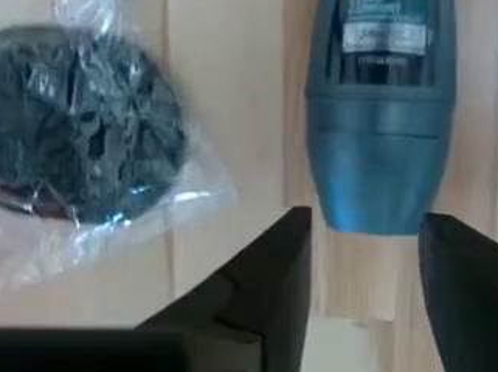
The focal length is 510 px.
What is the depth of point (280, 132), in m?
0.19
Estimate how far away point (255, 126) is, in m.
0.19
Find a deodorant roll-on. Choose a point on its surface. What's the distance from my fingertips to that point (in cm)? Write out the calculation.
Where the fingertips would meet: at (367, 227), depth ≈ 10.9 cm
Deodorant roll-on: at (380, 62), depth ≈ 14.1 cm
Forward = object depth - fingertip depth = 14.1 - 10.9 = 3.2 cm
Right of the fingertips ≈ 0.7 cm
Down from the fingertips ≈ -4.0 cm
Total distance = √(forward² + right² + down²) = √(3.2² + 0.7² + (-4.0)²) = 5.2 cm
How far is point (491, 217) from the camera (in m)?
0.18
